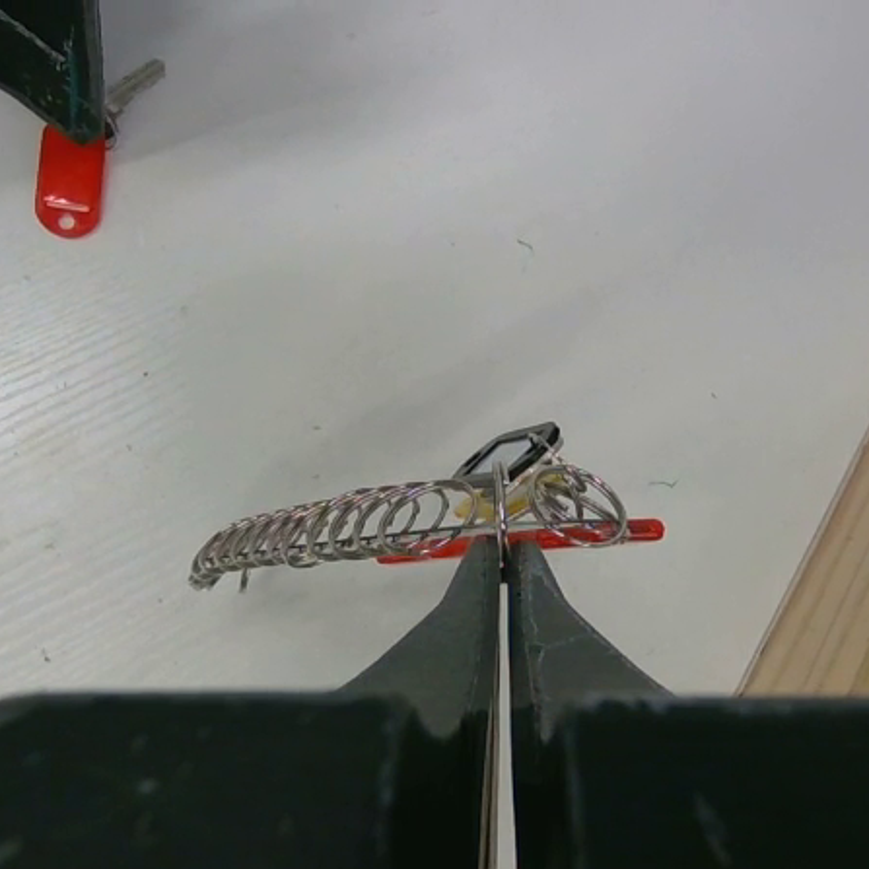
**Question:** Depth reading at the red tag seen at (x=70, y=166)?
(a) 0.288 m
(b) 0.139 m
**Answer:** a

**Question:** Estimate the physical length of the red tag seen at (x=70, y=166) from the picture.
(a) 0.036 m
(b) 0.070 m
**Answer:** a

